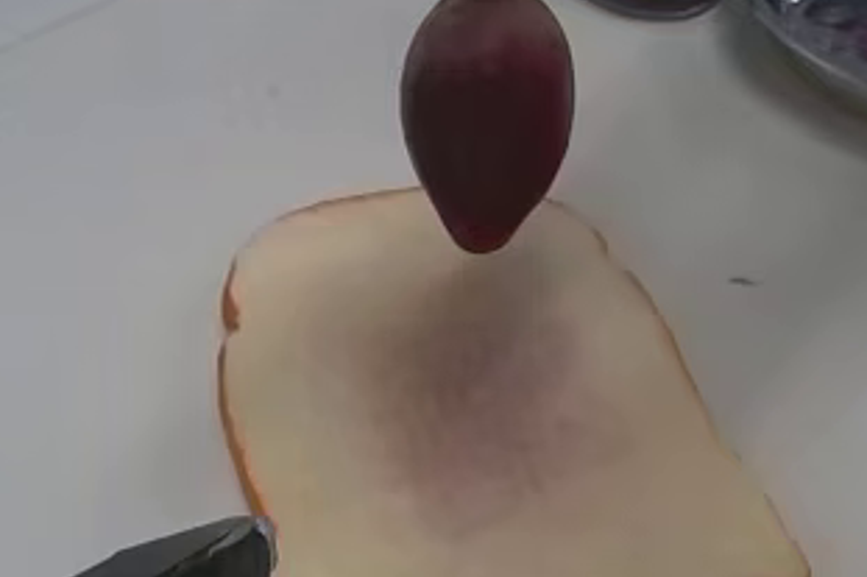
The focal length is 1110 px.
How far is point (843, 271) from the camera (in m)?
0.302
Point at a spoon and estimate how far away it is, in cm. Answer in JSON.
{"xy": [483, 59], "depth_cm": 16.4}
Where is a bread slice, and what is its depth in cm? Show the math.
Pixel: (494, 447)
Edge pixels: (243, 485), (690, 376)
Size in pixels = √((690 - 243)² + (485 - 376)²) = 460 px
Actual size ≈ 10.1 cm
Depth = focal length × actual size / size in pixels = 1110 × 10.1 / 460 = 24.4 cm
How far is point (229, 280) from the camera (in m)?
0.266
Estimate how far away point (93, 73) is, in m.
0.335
